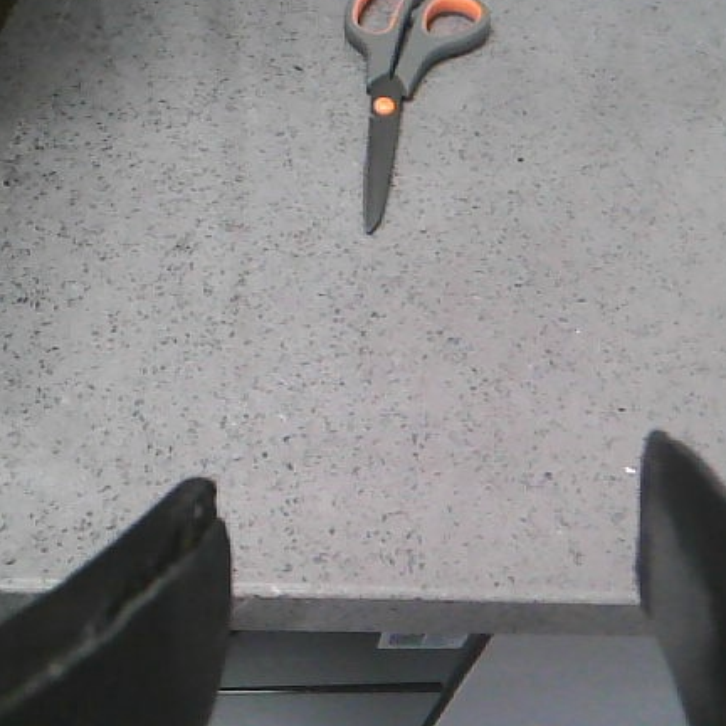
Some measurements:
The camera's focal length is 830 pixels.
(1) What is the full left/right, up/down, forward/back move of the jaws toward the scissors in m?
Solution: left: 0.016 metres; up: 0.042 metres; forward: 0.363 metres
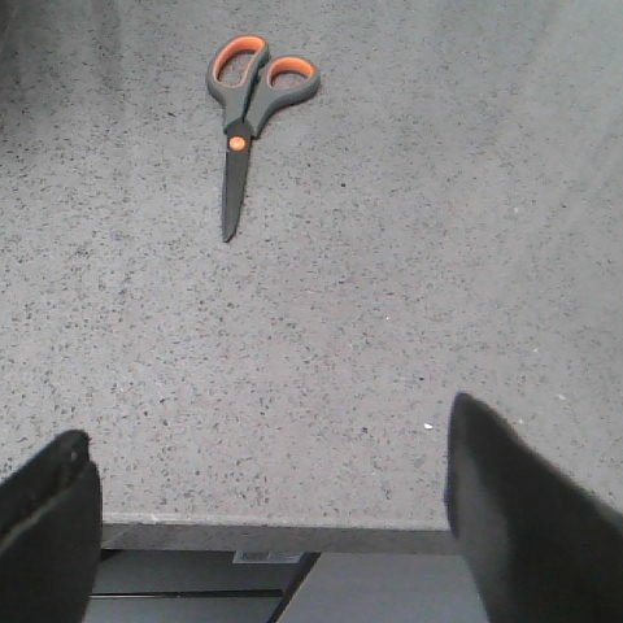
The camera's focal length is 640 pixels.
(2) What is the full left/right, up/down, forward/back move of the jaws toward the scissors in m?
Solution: left: 0.016 metres; up: 0.042 metres; forward: 0.366 metres
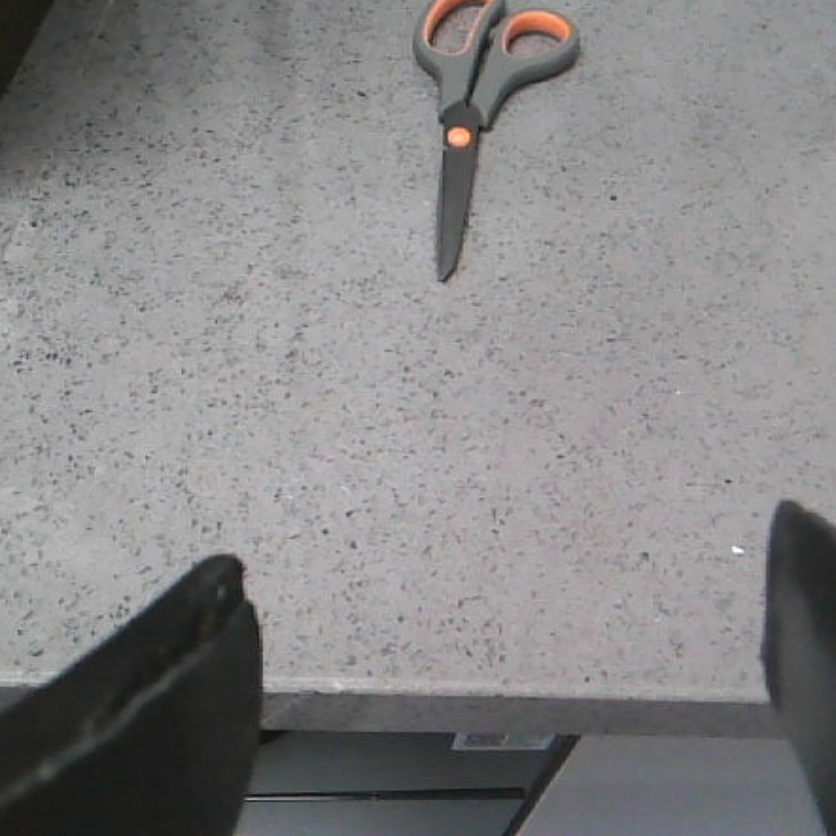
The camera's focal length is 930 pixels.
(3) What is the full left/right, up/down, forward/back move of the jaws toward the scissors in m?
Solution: left: 0.016 metres; up: 0.042 metres; forward: 0.366 metres
